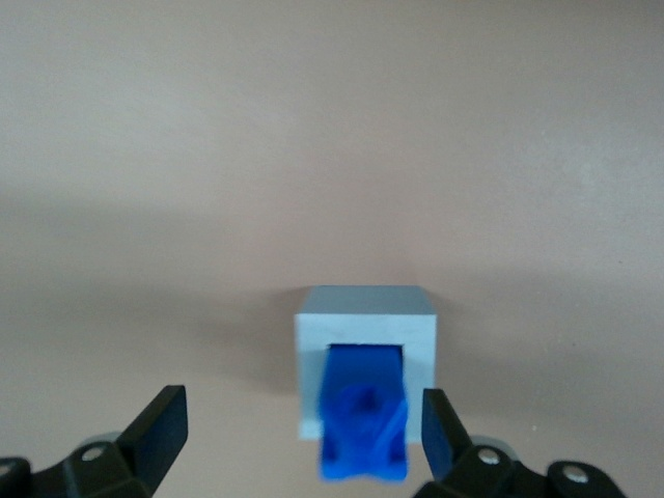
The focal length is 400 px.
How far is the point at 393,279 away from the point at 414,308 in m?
0.064

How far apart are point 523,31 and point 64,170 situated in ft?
1.270

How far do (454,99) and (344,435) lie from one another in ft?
0.837

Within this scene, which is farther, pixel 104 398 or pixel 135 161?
pixel 104 398

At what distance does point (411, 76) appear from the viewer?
0.311 metres

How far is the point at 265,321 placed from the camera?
0.347m

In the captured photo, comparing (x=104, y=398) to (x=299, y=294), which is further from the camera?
(x=104, y=398)

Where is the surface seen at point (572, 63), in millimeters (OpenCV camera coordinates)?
(181, -143, 304)

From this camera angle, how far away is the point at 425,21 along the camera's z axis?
305mm

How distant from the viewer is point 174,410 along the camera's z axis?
0.127 metres

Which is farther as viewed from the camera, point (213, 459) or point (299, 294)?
point (213, 459)

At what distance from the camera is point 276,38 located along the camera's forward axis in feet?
1.021

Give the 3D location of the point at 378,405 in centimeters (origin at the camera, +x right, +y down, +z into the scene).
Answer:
(2.2, 8.2, 21.1)

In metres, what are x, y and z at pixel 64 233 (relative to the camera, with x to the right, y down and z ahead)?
(-0.235, -0.014, 0.343)

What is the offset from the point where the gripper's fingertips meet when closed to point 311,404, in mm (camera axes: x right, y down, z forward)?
(-7, 51, 113)

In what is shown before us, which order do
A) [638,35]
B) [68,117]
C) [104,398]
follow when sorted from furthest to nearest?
1. [104,398]
2. [68,117]
3. [638,35]

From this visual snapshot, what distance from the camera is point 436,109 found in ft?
1.030

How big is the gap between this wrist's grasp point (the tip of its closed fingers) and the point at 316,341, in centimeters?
10.8

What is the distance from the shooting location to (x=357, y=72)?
1.025ft

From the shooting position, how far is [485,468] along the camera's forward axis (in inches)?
3.63

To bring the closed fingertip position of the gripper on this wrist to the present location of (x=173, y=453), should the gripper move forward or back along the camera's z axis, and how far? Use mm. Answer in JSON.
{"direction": "back", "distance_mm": 26}

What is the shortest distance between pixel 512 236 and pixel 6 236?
0.432m

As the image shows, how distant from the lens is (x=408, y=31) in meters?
0.306

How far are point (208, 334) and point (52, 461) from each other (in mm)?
203

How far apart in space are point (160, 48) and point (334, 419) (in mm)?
306

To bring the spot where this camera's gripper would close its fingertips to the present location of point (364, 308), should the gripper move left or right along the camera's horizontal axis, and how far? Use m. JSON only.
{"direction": "right", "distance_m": 0.029}

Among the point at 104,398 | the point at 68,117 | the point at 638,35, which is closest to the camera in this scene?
the point at 638,35
